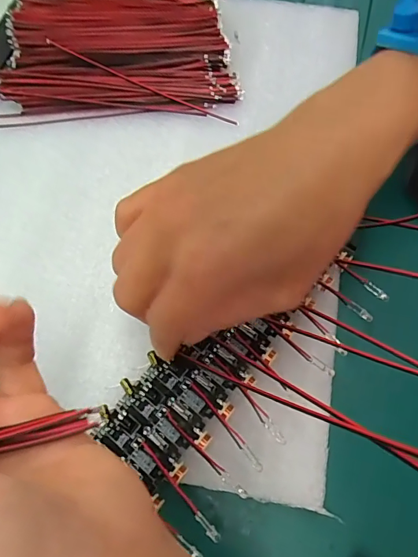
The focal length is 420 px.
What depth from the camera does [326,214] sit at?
0.141m

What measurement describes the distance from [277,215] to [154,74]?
0.575ft

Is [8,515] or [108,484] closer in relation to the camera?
[8,515]

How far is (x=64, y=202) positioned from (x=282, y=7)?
20.8 centimetres

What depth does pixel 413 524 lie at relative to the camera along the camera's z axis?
0.198 metres

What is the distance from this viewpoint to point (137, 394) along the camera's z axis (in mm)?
194

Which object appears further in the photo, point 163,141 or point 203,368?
point 163,141

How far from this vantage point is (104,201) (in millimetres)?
237

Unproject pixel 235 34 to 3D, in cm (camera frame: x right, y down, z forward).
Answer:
(1.8, -16.6, 28.5)

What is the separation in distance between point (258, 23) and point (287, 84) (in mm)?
57

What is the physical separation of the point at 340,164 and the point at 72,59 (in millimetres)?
204

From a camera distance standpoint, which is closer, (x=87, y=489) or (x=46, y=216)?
(x=87, y=489)

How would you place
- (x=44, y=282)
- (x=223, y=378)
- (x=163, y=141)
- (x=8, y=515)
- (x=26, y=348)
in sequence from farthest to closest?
1. (x=163, y=141)
2. (x=44, y=282)
3. (x=223, y=378)
4. (x=26, y=348)
5. (x=8, y=515)

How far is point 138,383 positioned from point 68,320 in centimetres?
4.8

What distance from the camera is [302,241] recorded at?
142mm

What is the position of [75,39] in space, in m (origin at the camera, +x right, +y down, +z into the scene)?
(-0.085, -0.152, 0.269)

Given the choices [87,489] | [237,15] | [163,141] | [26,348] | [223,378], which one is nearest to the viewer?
[87,489]

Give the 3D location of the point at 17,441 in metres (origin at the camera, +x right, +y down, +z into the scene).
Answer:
(-0.057, 0.048, 0.129)

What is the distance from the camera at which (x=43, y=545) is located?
9.4 centimetres

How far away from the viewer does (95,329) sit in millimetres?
209

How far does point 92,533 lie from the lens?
0.341 ft

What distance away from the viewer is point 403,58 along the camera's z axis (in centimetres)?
16.6

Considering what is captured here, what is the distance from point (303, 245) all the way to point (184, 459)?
105mm
